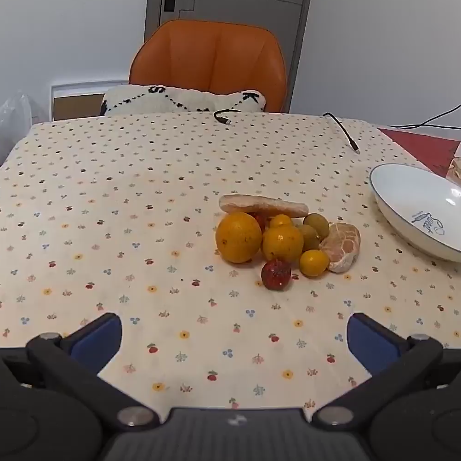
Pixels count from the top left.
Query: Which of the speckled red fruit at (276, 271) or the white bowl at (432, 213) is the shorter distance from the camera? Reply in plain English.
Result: Of the speckled red fruit at (276, 271) and the white bowl at (432, 213), the camera is closer to the speckled red fruit.
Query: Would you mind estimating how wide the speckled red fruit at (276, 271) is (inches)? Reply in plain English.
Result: A gripper closing on the speckled red fruit at (276, 271) needs an opening of about 1.0 inches.
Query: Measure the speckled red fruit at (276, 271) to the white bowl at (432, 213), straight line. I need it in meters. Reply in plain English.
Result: The straight-line distance between the speckled red fruit at (276, 271) and the white bowl at (432, 213) is 0.294 meters.
